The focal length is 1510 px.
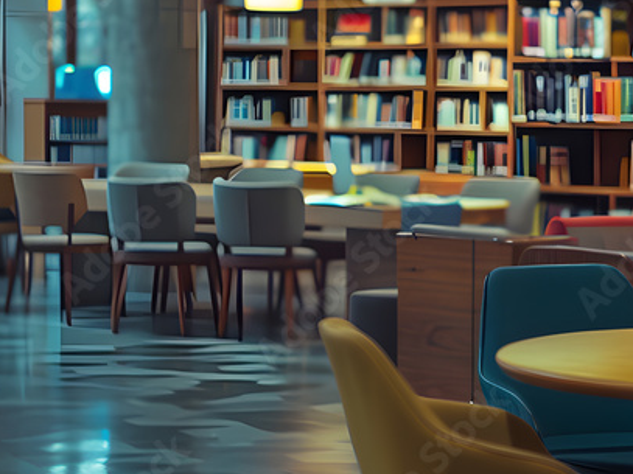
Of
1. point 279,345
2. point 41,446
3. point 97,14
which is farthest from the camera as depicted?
point 97,14

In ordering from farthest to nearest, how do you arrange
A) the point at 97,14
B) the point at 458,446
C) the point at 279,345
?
the point at 97,14 > the point at 279,345 > the point at 458,446

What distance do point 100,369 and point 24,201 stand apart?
2210 millimetres

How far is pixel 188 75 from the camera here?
10.2m

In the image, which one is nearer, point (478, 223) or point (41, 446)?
point (41, 446)

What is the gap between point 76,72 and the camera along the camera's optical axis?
44.5 feet

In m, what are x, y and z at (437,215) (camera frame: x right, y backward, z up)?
(0.59, -7.32, 0.11)

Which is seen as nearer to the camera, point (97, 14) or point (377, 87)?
point (377, 87)

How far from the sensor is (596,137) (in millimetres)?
9306

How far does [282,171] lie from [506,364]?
6123 mm

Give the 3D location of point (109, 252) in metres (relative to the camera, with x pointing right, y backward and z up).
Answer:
(-1.28, -9.65, -0.09)

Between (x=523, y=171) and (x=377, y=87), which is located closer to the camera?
(x=523, y=171)

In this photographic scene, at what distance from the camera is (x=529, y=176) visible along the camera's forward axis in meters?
9.59

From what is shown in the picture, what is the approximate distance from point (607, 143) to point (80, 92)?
5.72 m

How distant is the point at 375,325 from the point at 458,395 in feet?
2.19

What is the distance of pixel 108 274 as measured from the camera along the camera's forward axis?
31.7 feet

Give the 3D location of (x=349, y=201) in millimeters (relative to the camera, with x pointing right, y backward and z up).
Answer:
(180, -8291, 196)

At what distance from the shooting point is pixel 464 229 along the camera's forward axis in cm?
584

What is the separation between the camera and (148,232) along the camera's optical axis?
8.42 meters

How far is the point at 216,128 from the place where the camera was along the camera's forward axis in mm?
16996

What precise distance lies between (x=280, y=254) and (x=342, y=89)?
414cm

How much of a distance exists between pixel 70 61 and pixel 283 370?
7.25m

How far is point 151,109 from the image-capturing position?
10.2 m
